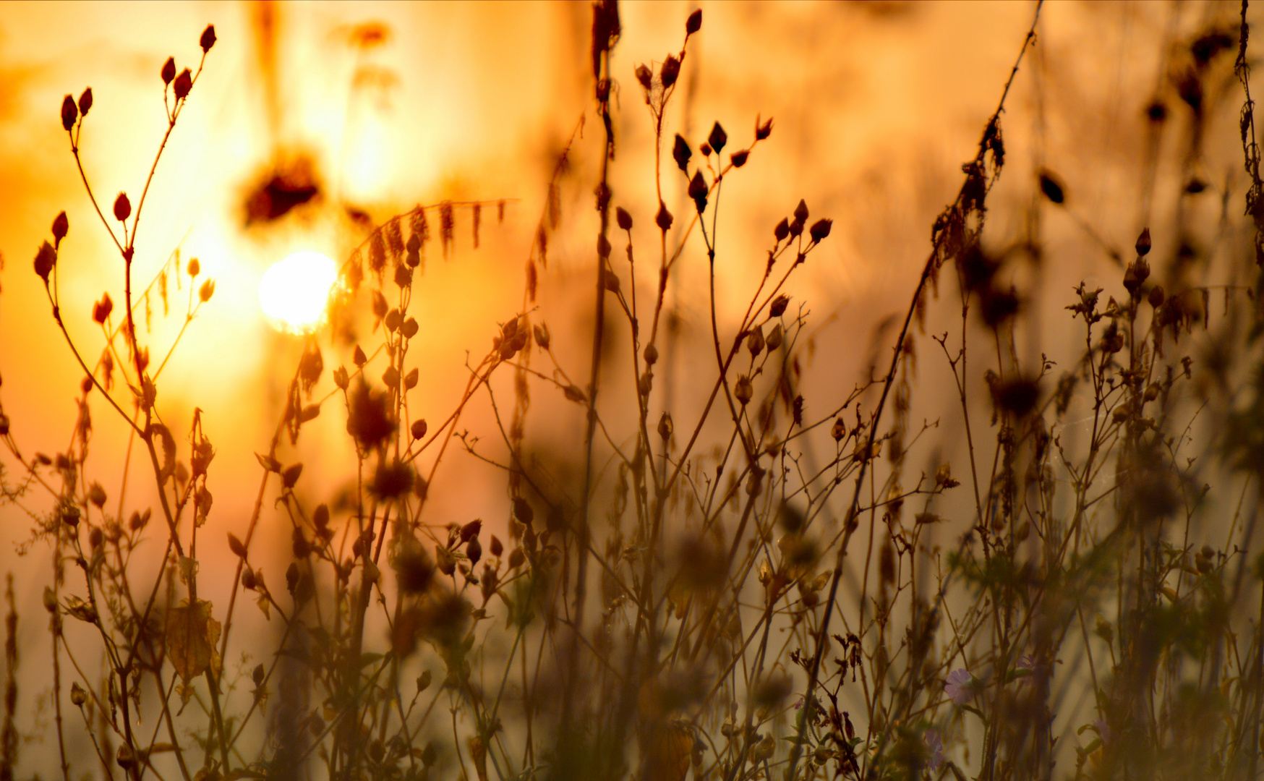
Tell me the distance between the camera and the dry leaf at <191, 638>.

Approximately 441mm

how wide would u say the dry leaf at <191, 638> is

Approximately 21mm

